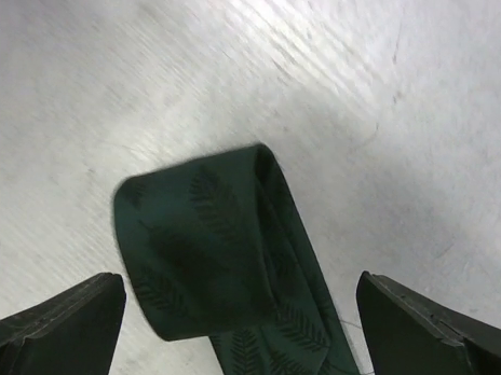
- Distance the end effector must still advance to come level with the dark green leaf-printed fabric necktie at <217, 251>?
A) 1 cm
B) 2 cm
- B)
